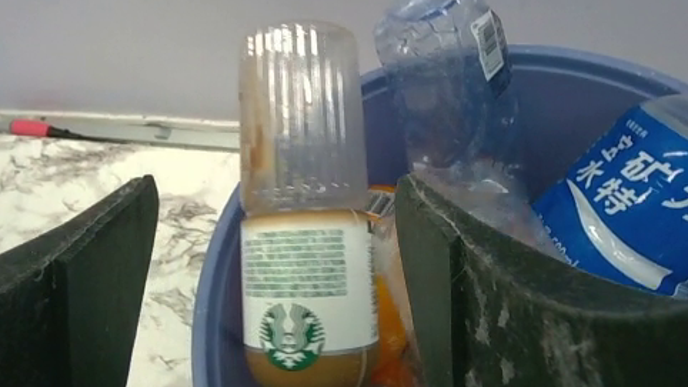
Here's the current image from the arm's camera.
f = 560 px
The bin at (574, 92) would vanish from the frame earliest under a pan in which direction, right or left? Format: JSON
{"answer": "left"}
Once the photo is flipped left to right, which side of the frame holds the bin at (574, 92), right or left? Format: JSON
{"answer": "left"}
